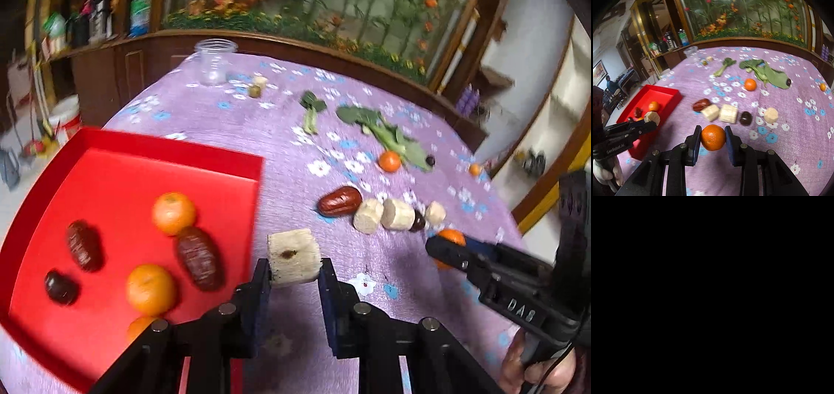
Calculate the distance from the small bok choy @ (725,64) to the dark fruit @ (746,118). about 26.1 cm
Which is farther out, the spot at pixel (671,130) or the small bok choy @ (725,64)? the small bok choy @ (725,64)
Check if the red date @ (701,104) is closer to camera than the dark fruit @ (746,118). no
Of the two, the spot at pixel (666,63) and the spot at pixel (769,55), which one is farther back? the spot at pixel (666,63)
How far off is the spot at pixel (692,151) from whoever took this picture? about 7.1 cm
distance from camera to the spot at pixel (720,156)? about 14.4 cm
